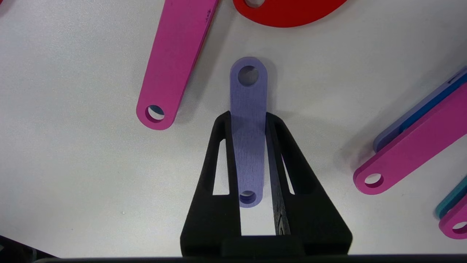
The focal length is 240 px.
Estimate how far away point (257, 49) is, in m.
0.112
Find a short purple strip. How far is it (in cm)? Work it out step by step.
Pixel: (248, 146)
Edges: (248, 57), (248, 208)
Span in pixels = 208 - 57 = 151 px
Real span: about 8.1 cm
Depth = focal length * real span / span in pixels = 240 * 8.1 / 151 = 12.9 cm
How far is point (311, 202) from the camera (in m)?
0.075
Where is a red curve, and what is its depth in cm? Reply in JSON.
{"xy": [288, 12], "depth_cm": 10.0}
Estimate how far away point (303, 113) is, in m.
0.124
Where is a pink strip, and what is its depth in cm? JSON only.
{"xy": [175, 62], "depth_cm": 10.7}
